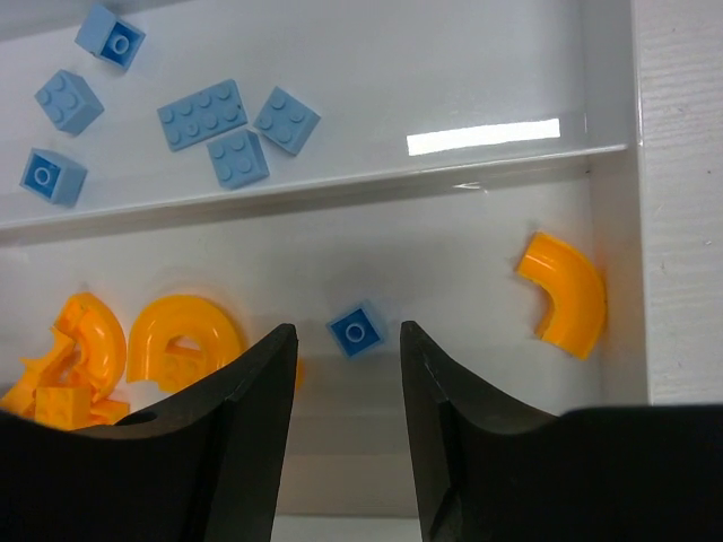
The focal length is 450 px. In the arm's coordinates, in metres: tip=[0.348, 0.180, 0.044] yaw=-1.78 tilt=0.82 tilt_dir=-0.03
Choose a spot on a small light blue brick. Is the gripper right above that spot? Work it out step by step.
Small light blue brick: at (207, 113)
Where the gripper would land: (352, 327)
Error right in the image ≈ -0.053 m
Error up in the image ≈ 0.078 m
Image right, in the arm's axes = (cos(yaw), sin(yaw)) = (cos(-1.78), sin(-1.78)) = (-0.208, -0.978)
Image up, in the arm's axes = (-sin(yaw), cos(yaw)) = (0.978, -0.208)
Move = error right × image right + error up × image up = -0.053 × (-0.208, -0.978) + 0.078 × (0.978, -0.208) = (0.087, 0.036) m
New position = tip + move = (0.348, 0.180) + (0.087, 0.036) = (0.435, 0.216) m
Distance to move = √(0.087² + 0.036²) = 0.094 m
Lined up (within 0.02 m)? 0.094 ≥ 0.02, so no
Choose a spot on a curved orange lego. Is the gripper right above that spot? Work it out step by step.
Curved orange lego: at (573, 322)
Where the gripper would land: (352, 327)
Error right in the image ≈ 0.073 m
Error up in the image ≈ 0.003 m
Image right, in the arm's axes = (cos(yaw), sin(yaw)) = (cos(-1.78), sin(-1.78)) = (-0.208, -0.978)
Image up, in the arm's axes = (-sin(yaw), cos(yaw)) = (0.978, -0.208)
Move = error right × image right + error up × image up = 0.073 × (-0.208, -0.978) + 0.003 × (0.978, -0.208) = (-0.012, -0.072) m
New position = tip + move = (0.348, 0.180) + (-0.012, -0.072) = (0.336, 0.108) m
Distance to move = √((-0.012)² + (-0.072)²) = 0.073 m
Lined up (within 0.02 m)? 0.073 ≥ 0.02, so no
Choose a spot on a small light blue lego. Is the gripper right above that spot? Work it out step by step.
Small light blue lego: at (285, 119)
Where the gripper would land: (352, 327)
Error right in the image ≈ -0.021 m
Error up in the image ≈ 0.072 m
Image right, in the arm's axes = (cos(yaw), sin(yaw)) = (cos(-1.78), sin(-1.78)) = (-0.208, -0.978)
Image up, in the arm's axes = (-sin(yaw), cos(yaw)) = (0.978, -0.208)
Move = error right × image right + error up × image up = -0.021 × (-0.208, -0.978) + 0.072 × (0.978, -0.208) = (0.075, 0.006) m
New position = tip + move = (0.348, 0.180) + (0.075, 0.006) = (0.423, 0.186) m
Distance to move = √(0.075² + 0.006²) = 0.075 m
Lined up (within 0.02 m)? 0.075 ≥ 0.02, so no
